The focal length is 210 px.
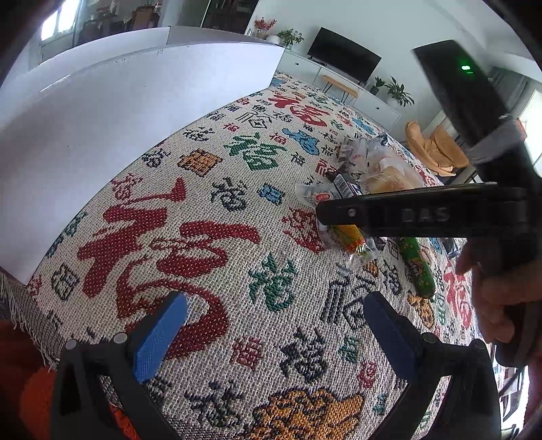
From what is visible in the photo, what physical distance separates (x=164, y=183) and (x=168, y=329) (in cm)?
11.9

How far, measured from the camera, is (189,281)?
0.12 meters

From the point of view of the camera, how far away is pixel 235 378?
99mm

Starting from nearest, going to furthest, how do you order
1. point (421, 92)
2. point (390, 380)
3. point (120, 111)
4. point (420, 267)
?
point (120, 111) < point (390, 380) < point (420, 267) < point (421, 92)

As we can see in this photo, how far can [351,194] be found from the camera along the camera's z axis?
21.1 centimetres

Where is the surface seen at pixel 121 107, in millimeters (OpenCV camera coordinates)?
(-108, -89, 97)

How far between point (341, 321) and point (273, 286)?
0.198ft

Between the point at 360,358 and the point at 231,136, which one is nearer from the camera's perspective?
the point at 360,358

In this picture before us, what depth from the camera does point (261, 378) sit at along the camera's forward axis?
0.10 meters

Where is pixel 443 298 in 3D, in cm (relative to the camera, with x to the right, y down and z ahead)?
(23.2, 9.0, 20.6)

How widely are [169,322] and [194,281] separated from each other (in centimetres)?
4.1

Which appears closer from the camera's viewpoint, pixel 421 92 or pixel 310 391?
pixel 310 391

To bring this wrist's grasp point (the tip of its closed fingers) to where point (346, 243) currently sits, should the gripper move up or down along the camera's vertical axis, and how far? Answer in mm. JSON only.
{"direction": "up", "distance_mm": 26}

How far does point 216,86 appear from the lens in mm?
199

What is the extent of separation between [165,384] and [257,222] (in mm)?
133

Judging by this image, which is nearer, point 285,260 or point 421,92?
point 285,260

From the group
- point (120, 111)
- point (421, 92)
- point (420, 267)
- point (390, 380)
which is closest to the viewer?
point (120, 111)

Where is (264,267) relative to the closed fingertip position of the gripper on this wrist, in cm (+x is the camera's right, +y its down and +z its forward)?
(-0.6, -1.0, 1.7)

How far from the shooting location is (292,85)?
0.44 m

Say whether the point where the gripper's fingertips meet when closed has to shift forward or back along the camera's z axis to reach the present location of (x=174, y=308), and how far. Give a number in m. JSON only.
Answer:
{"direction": "back", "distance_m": 0.041}

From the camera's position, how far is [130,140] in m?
0.13

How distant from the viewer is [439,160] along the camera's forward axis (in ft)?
4.89

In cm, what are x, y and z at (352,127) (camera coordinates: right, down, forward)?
(17.3, -23.3, 39.6)

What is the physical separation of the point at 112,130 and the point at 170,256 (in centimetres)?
10.4

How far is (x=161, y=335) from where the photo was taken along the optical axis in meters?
0.07

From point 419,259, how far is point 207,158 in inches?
9.89

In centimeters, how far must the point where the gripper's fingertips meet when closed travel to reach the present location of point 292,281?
2.3
